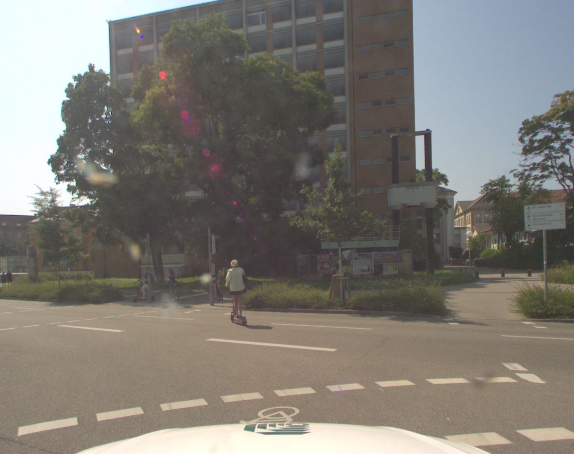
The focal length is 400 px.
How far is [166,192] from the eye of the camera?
26202 mm

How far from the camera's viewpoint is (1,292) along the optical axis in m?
27.3

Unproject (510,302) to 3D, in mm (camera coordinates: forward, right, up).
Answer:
(14874, 8237, -2794)

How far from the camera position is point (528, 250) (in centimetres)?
4218

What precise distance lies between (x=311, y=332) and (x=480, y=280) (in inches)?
743

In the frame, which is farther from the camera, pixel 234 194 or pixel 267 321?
pixel 234 194

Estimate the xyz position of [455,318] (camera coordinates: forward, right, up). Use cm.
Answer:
(1222, 514, -280)

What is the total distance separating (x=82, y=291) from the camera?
70.6 feet

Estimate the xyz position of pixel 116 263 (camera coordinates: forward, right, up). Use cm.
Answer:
(4531, -1991, -429)

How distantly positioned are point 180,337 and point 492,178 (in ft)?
155

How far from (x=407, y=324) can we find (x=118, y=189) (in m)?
20.5

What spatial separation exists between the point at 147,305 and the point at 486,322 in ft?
47.7

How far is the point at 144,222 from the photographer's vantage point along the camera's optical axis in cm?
2815

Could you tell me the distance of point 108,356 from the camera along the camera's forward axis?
713 centimetres

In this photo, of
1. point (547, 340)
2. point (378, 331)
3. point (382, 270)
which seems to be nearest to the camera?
point (547, 340)

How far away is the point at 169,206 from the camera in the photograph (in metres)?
26.5

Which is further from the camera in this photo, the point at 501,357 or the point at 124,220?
the point at 124,220

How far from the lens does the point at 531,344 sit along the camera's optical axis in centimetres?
801

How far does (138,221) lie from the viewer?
25.7 metres

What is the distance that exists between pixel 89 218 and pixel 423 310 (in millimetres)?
25217

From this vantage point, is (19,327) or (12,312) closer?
(19,327)

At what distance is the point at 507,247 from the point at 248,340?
4600 centimetres

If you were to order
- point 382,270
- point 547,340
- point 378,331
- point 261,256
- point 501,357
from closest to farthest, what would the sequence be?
point 501,357 → point 547,340 → point 378,331 → point 382,270 → point 261,256
